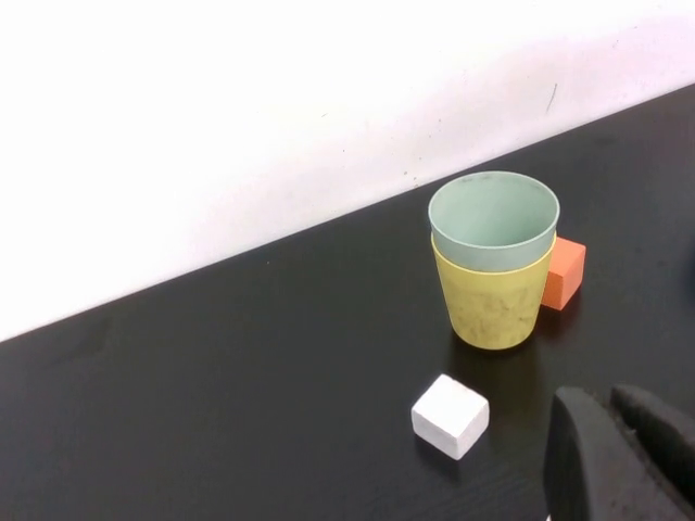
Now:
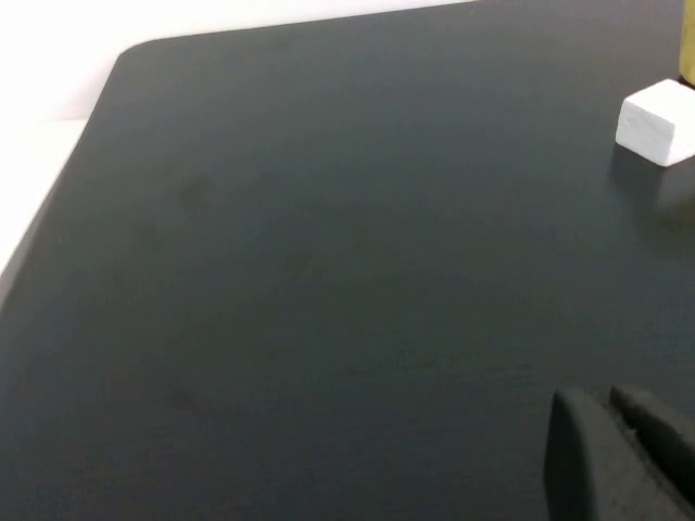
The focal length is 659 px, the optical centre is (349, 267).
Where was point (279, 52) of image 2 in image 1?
[91, 354]
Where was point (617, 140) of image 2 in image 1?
[416, 432]
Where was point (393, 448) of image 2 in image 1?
out of view
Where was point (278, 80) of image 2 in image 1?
[97, 401]
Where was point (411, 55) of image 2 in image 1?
[221, 337]
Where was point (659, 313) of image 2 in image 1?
out of view
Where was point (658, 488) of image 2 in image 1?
on the gripper
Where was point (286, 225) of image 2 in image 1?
out of view
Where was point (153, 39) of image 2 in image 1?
out of view
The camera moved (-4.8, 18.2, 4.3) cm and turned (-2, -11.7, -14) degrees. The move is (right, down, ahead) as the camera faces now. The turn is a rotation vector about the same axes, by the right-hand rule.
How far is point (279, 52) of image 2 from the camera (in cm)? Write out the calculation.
In image 1: (91, 354)
Lens distortion: small
Corrected for the turn = (91, 354) rotated by (2, 11.7, 14) degrees = (226, 281)
Shift in y = 281 - 52 = 229 px
Pixels from centre = 281 - 267 = 14 px
Depth = (focal length · move down - pixels from centre · move ahead) / shift = (659 · 18.2 - 14 · 4.3) / 229 = (11993.8 - 60.2) / 229 = 11933.6 / 229 = 52.1 cm
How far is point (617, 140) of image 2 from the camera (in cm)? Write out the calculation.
In image 1: (416, 432)
Lens distortion: small
Corrected for the turn = (416, 432) rotated by (2, 11.7, 14) degrees = (513, 442)
Shift in y = 442 - 140 = 302 px
Pixels from centre = 442 - 267 = 175 px
Depth = (focal length · move down - pixels from centre · move ahead) / shift = (659 · 18.2 - 175 · 4.3) / 302 = (11993.8 - 752.5) / 302 = 11241.3 / 302 = 37.2 cm
